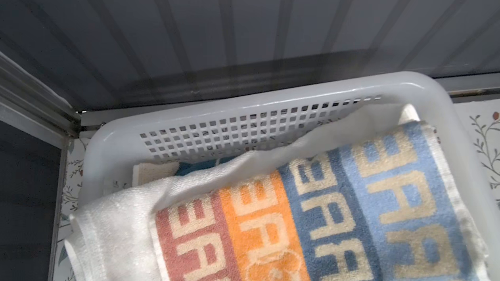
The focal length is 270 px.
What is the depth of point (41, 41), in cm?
27.4
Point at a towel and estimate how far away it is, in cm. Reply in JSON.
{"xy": [348, 221], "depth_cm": 24.0}
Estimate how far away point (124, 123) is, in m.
0.264
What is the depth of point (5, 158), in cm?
32.6
